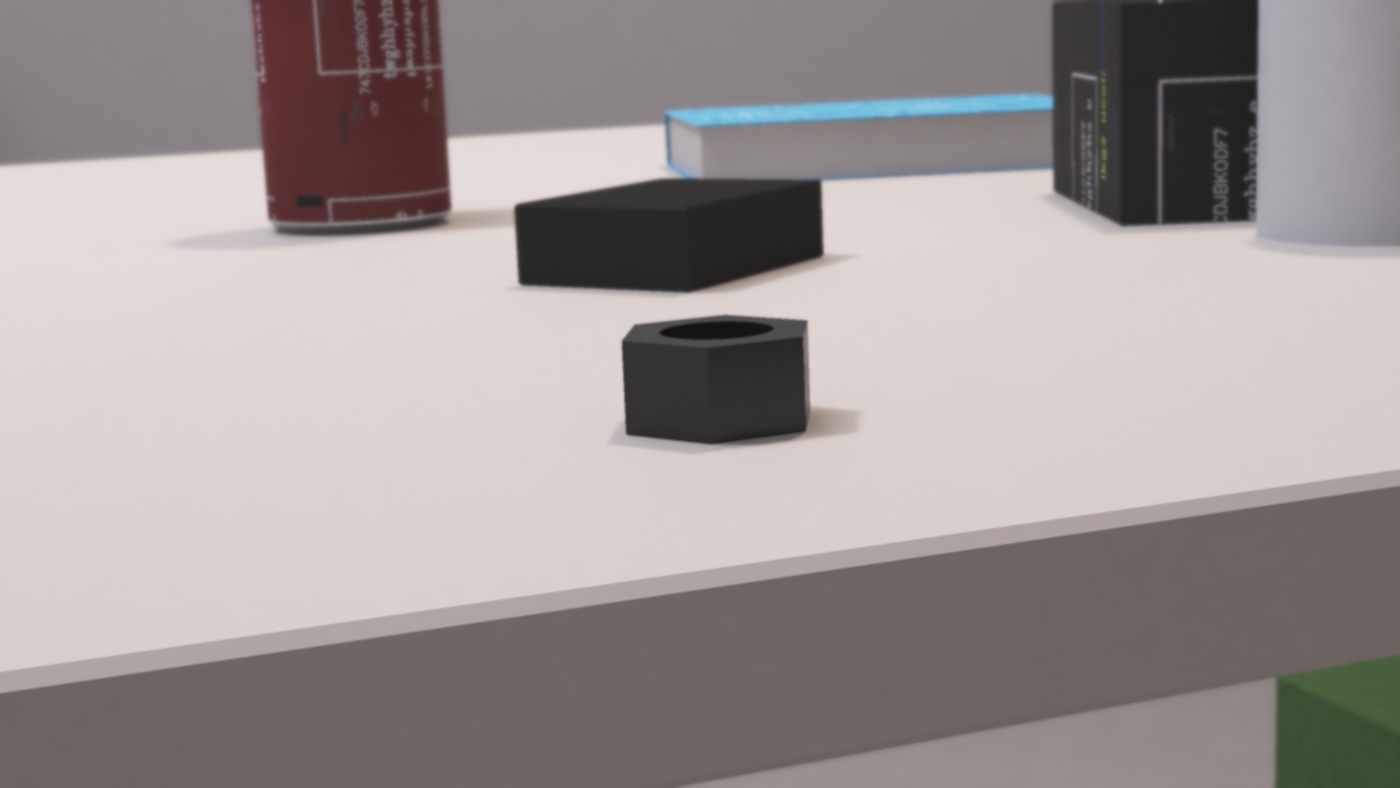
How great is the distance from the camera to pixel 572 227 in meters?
0.550

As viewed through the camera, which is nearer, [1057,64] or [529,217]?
[529,217]

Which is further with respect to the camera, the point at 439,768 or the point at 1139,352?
the point at 1139,352

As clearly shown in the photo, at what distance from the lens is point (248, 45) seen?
362.6 centimetres

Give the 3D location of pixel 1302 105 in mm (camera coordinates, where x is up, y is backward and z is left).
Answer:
(82, -578, -171)

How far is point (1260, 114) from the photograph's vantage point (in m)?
0.599

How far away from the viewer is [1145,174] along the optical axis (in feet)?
2.101

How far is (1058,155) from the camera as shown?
74.7 cm

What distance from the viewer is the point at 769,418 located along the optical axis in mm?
354

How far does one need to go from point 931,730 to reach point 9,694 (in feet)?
0.409

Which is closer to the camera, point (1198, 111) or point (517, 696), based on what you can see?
point (517, 696)

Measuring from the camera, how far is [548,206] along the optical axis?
1.813 ft

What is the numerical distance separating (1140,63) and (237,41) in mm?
3182

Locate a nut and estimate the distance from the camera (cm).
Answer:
(716, 378), 34.9 cm

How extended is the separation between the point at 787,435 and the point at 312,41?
39.1cm

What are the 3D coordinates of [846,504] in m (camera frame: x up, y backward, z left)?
(-0.017, -0.306, -0.022)

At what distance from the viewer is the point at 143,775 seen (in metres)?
0.248

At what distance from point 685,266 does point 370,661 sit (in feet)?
0.943
